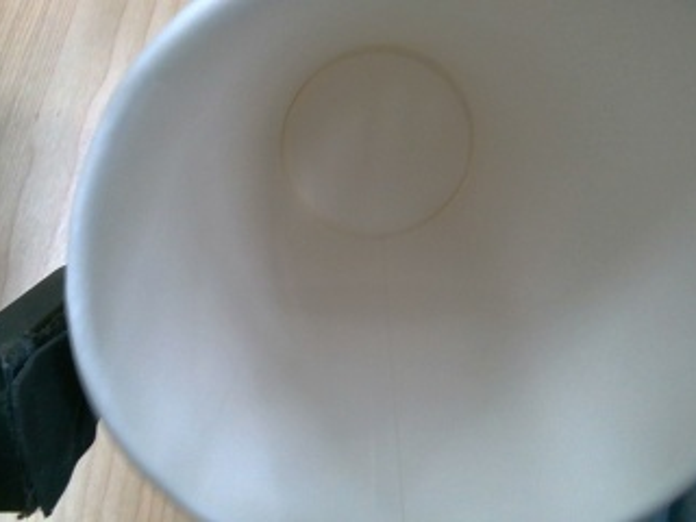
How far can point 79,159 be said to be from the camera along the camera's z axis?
0.174 m

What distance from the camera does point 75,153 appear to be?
17.4cm

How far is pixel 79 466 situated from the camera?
14.8 cm

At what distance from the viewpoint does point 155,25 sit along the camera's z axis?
0.659 feet

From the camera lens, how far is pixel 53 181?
169 millimetres

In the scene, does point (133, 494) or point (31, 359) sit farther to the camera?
point (133, 494)

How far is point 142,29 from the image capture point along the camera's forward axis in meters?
0.198

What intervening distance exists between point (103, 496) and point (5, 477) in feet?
0.389

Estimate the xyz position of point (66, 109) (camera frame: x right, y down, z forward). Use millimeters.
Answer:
(-113, -61, 178)

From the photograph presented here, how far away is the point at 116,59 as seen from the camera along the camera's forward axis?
191mm

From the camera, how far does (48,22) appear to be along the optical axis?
186 mm

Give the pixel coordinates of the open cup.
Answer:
(416, 251)

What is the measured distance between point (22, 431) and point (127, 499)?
0.122 meters

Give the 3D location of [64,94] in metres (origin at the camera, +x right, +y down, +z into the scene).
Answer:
(-0.114, -0.067, 0.180)

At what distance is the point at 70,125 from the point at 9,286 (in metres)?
0.067

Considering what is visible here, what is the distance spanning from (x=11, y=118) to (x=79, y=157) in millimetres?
30

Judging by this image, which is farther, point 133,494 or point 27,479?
point 133,494
